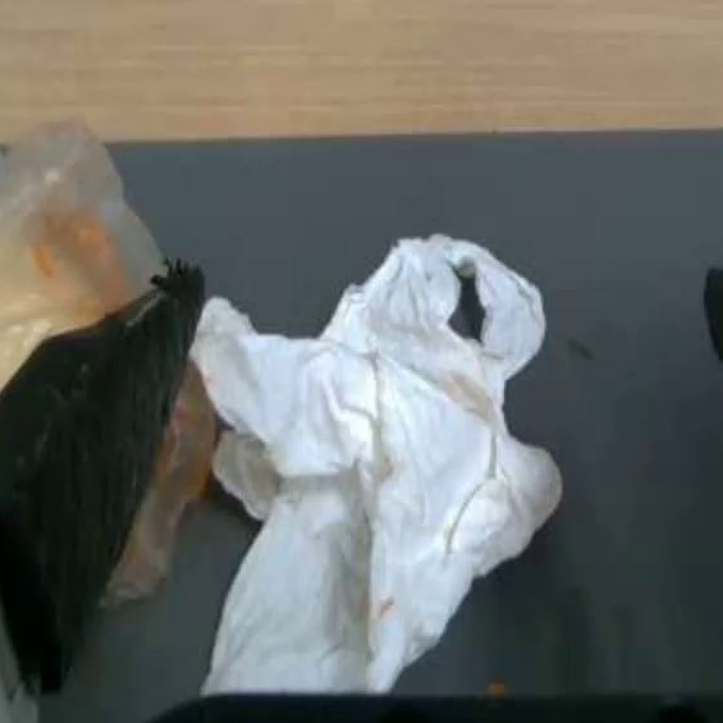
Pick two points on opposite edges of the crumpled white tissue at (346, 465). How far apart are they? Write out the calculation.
True span ≈ 8.5 cm
Opposite edges: (213, 469), (553, 459)
Apparent span = √((553 − 213)² + (469 − 459)²) = 340 px
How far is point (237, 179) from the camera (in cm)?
22.1
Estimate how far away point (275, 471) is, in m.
0.141
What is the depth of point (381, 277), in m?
0.176
